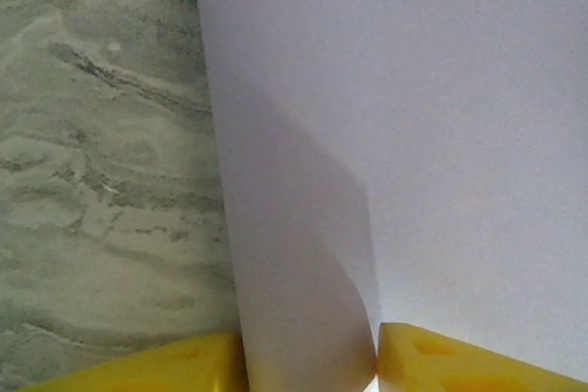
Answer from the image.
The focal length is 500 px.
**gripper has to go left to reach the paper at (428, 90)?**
No.

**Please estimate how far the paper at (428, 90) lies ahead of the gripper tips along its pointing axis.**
2.2 cm.

